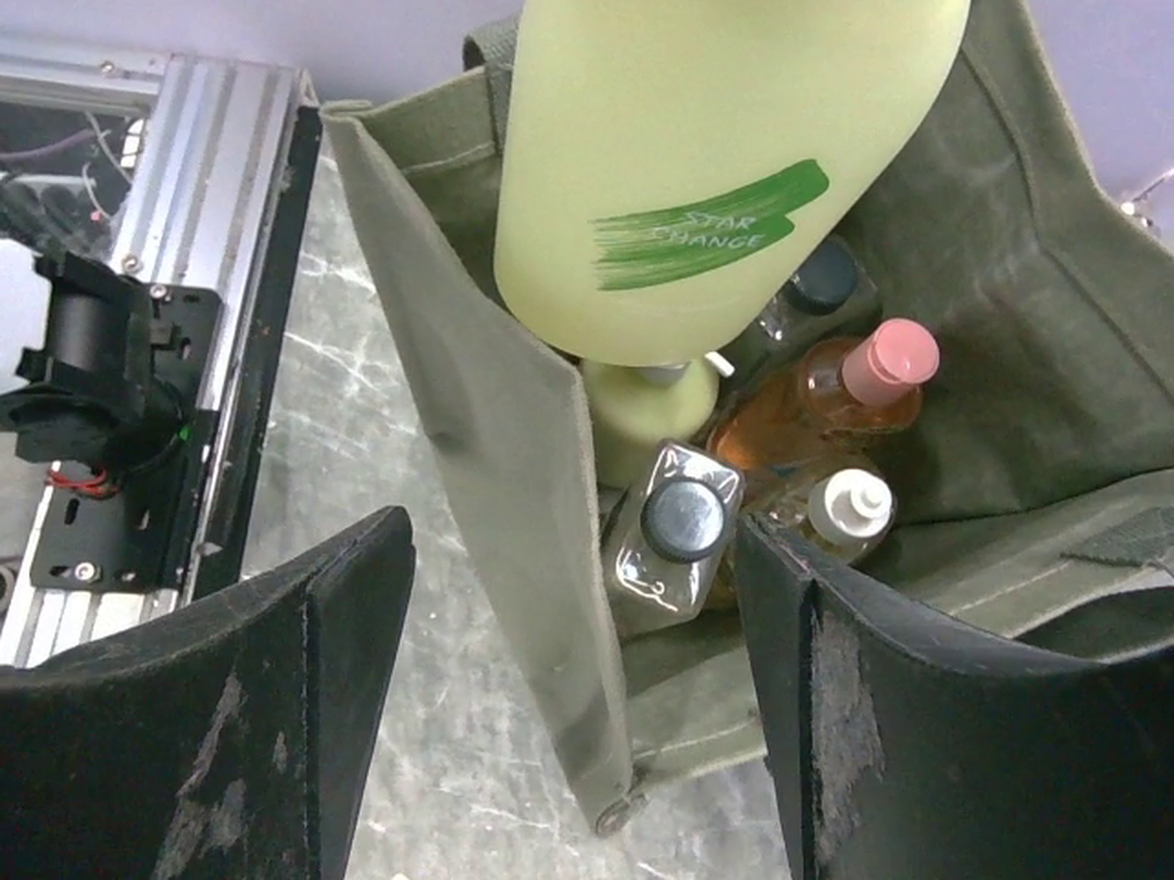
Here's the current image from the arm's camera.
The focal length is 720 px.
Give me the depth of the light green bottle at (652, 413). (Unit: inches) 14.7 in, roughly.
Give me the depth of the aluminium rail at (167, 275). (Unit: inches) 19.1 in, roughly.
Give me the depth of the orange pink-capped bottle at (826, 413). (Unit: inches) 13.5 in, roughly.
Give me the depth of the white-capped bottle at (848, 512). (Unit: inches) 12.0 in, roughly.
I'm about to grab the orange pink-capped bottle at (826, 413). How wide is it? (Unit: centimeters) It measures about 4.9 cm.
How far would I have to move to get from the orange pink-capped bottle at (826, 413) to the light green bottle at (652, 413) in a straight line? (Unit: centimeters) ~8.7 cm
